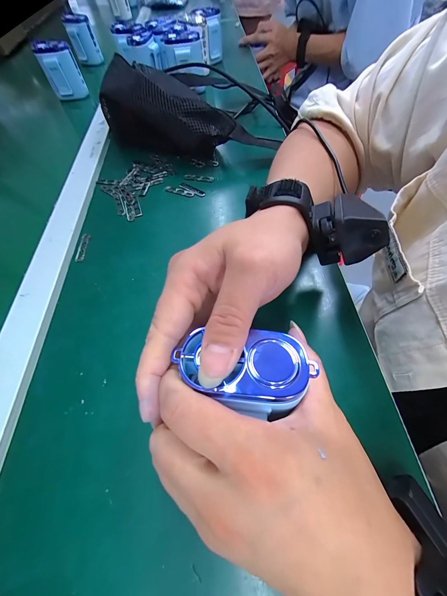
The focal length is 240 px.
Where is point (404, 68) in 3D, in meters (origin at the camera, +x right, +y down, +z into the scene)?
(0.145, -0.183, 0.192)

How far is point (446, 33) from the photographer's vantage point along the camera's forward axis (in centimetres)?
16.5

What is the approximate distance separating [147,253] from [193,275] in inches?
6.83

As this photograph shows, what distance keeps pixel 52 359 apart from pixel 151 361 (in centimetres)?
15.4

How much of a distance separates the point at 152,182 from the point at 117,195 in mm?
52

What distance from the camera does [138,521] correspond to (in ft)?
0.520

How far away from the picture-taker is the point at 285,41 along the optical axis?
617 millimetres

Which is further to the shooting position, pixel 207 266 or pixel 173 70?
pixel 173 70

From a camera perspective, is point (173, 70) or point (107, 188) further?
point (173, 70)

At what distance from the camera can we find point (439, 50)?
16.7 cm

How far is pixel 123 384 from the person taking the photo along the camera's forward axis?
0.205m

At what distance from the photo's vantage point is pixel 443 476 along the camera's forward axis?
16.2 cm

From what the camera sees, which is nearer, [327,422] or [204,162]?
[327,422]

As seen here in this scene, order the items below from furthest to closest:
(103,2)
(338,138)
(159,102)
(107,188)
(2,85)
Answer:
1. (103,2)
2. (2,85)
3. (107,188)
4. (159,102)
5. (338,138)

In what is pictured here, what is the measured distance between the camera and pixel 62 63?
47.3 centimetres

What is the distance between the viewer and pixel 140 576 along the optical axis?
0.476ft

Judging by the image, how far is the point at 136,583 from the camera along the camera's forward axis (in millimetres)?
144

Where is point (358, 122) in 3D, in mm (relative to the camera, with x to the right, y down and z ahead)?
(130, -168, 231)

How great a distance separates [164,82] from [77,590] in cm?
60.9

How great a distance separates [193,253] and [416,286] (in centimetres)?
15.0

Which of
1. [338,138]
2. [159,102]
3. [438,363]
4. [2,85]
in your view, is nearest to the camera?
[438,363]

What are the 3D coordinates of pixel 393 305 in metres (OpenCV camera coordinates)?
(0.129, 0.006, 0.183)

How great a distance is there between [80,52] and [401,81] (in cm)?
80.9
